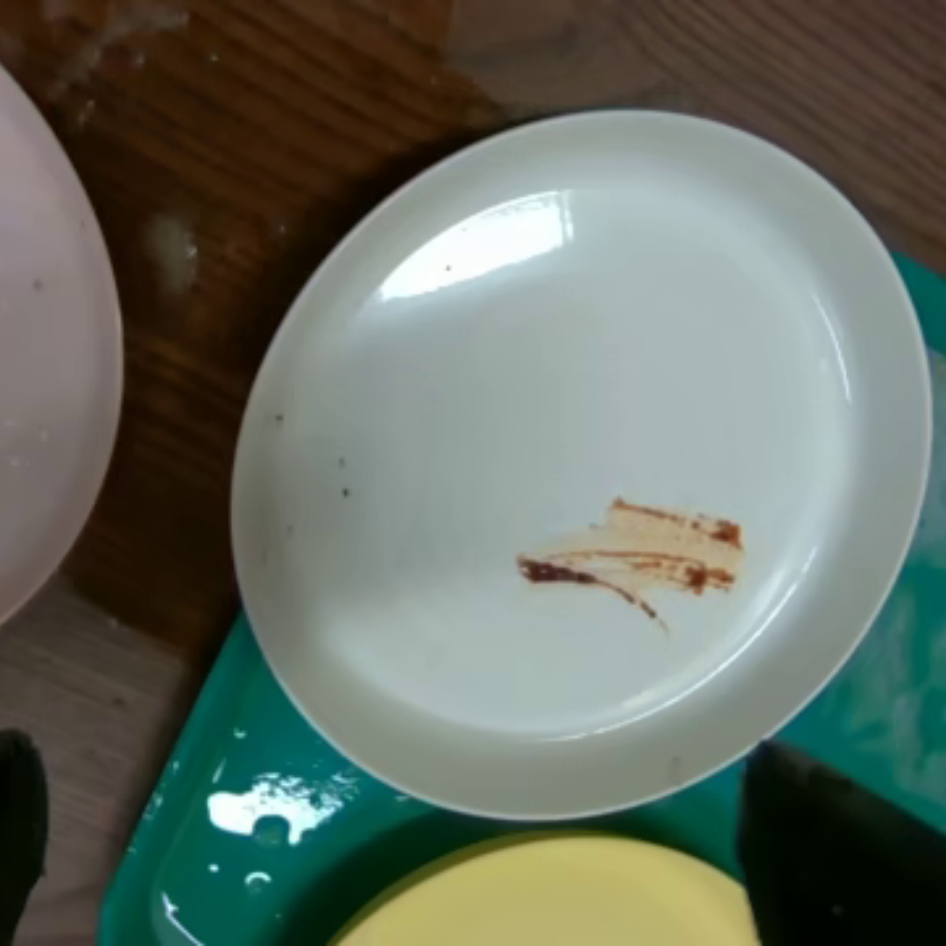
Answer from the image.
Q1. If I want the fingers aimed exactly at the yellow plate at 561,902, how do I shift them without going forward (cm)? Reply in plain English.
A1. Slide 5.4 cm right and 16.9 cm down.

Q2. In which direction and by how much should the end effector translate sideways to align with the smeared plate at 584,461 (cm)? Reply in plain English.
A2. 5.3 cm right, approximately.

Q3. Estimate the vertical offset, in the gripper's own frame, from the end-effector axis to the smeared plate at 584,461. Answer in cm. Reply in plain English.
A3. Shift 2.6 cm down.

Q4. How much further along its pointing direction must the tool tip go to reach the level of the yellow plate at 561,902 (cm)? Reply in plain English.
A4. Something like 11.2 cm.

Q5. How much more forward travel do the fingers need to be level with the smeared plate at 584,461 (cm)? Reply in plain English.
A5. Estimated 14.0 cm.

